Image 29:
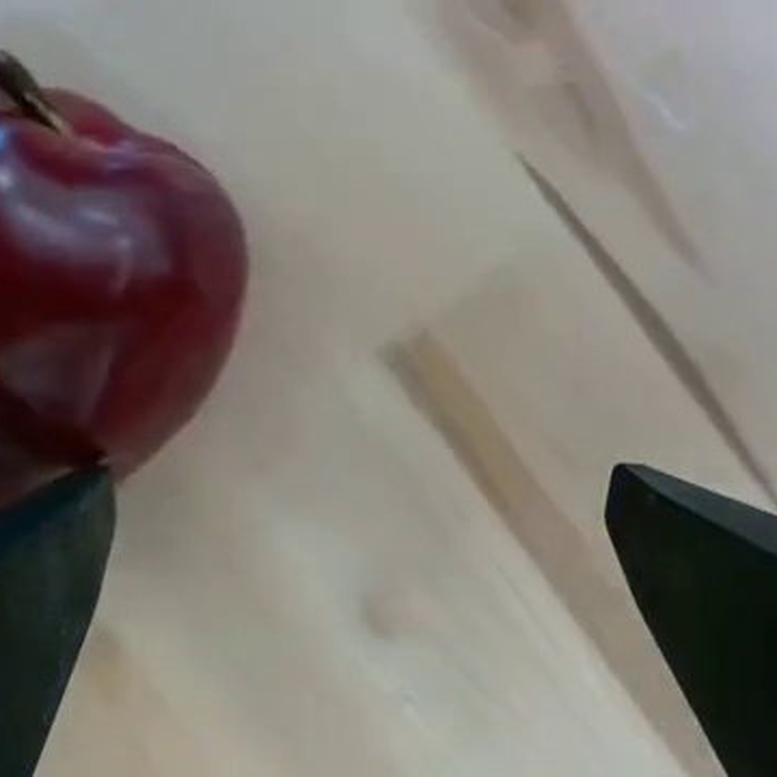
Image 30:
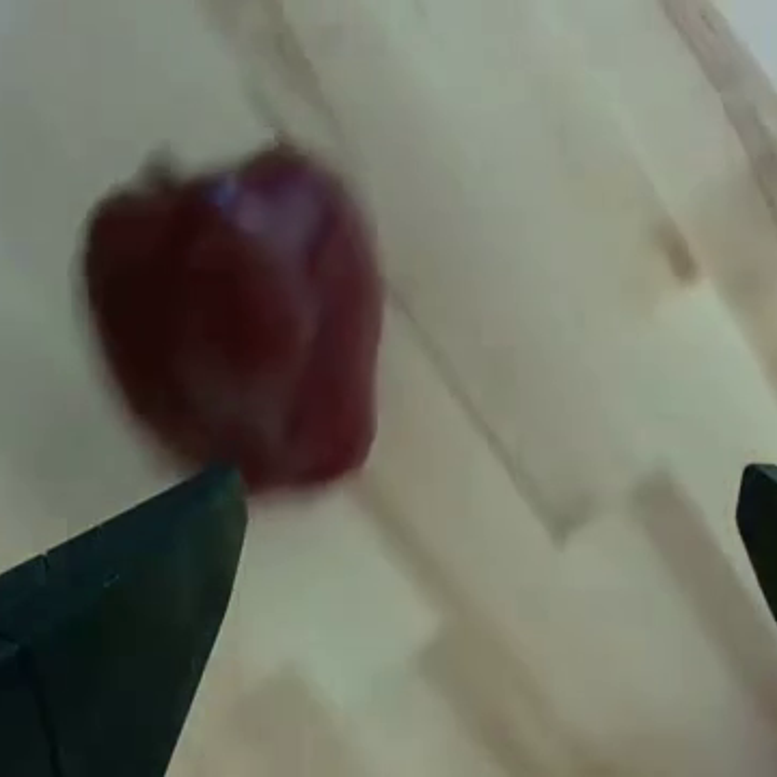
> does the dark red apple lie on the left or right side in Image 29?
left
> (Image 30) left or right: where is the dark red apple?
left
